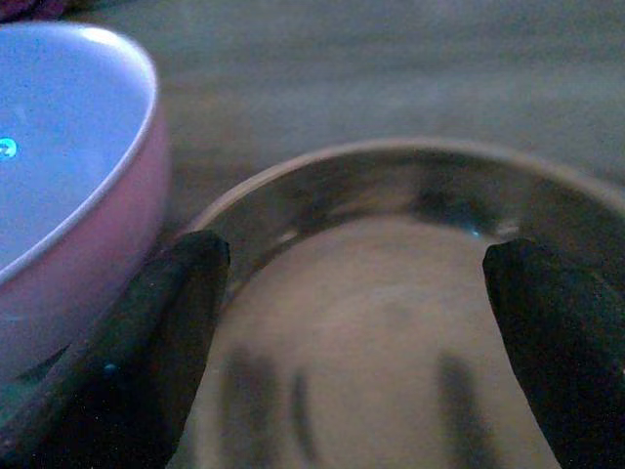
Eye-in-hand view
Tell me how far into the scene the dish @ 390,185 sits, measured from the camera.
~15.0 centimeters
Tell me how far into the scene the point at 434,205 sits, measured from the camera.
~14.7 centimeters
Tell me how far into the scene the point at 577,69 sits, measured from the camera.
~22.5 centimeters
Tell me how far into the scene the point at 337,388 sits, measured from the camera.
~12.0 centimeters
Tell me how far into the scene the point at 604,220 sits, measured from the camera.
~12.8 centimeters
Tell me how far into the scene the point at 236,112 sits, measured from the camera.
~22.0 centimeters
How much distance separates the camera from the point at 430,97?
~21.7 centimeters
